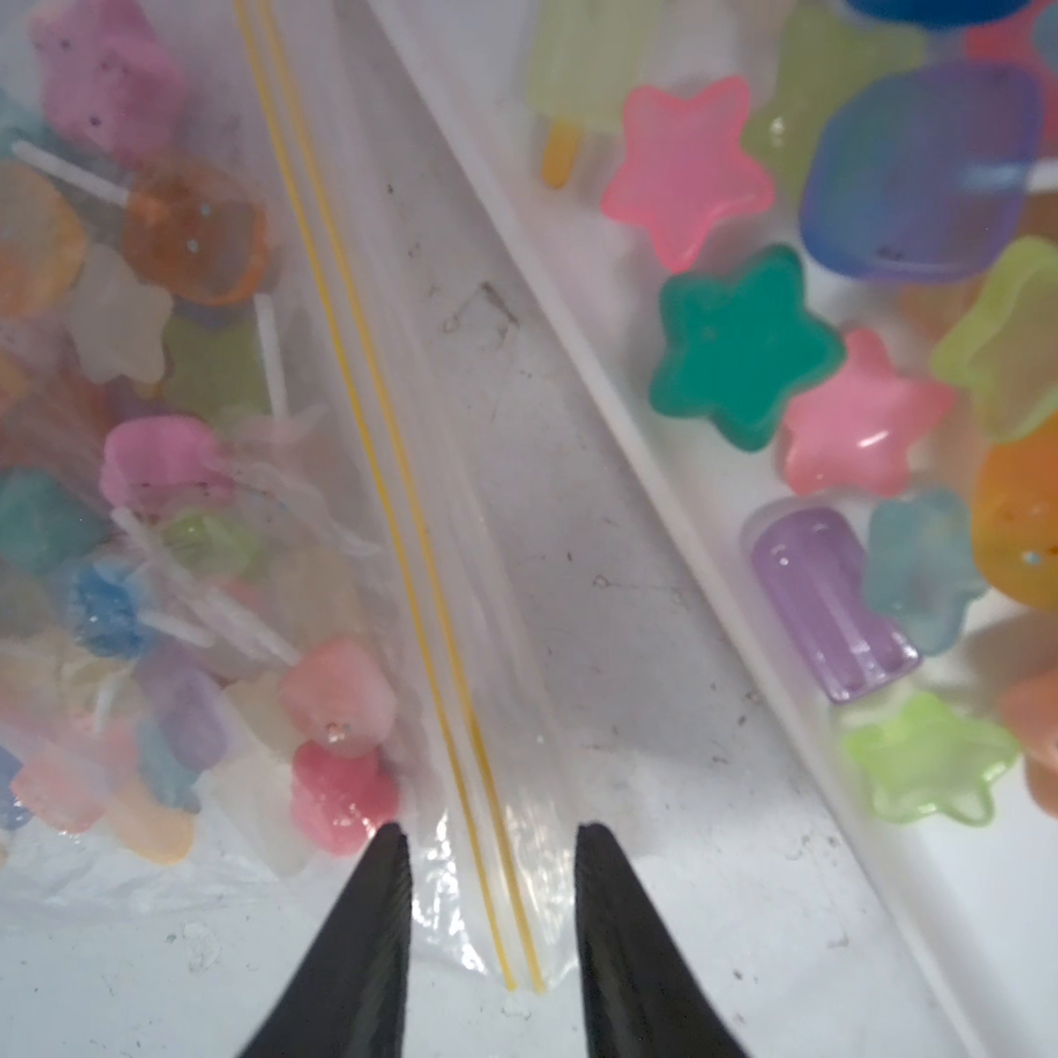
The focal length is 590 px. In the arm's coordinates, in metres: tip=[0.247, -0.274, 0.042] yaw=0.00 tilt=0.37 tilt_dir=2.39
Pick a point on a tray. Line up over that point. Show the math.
Tray: at (712, 512)
Going straight down, the gripper lands at: (534, 769)
Gap right in the image ~ 0.029 m
Gap up in the image ~ 0.051 m
Image right, in the arm's axes = (cos(yaw), sin(yaw)) = (cos(0.00), sin(0.00)) = (1.000, 0.000)
Image up, in the arm's axes = (-sin(yaw), cos(yaw)) = (0.000, 1.000)
Move = gap right * image right + gap up * image up = 0.029 * (1.000, 0.000) + 0.051 * (0.000, 1.000) = (0.029, 0.051) m
New position = tip + move = (0.247, -0.274) + (0.029, 0.051) = (0.276, -0.223) m
Length of the move = sqrt(0.029**2 + 0.051**2) = 0.059 m
Lined up to begin with (within 0.02 m)? 0.059 >= 0.02, so no
